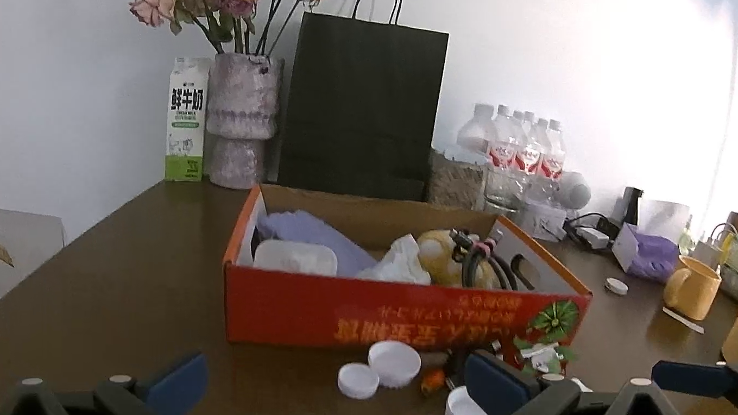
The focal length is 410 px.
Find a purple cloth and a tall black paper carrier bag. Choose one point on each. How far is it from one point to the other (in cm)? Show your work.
Purple cloth: pixel (300, 227), depth ≈ 44.8 cm
Tall black paper carrier bag: pixel (366, 82), depth ≈ 63.5 cm
Offset across the image ≈ 27.1 cm
Depth offset = 63.5 − 44.8 = 18.7 cm
Distance = √(offset across the image² + depth offset²) = √(27.1² + 18.7²) = 32.9 cm
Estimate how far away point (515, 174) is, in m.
0.735
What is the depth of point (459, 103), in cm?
74.3
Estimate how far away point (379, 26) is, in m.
0.602
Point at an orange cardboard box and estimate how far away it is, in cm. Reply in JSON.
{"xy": [269, 306], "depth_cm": 30.0}
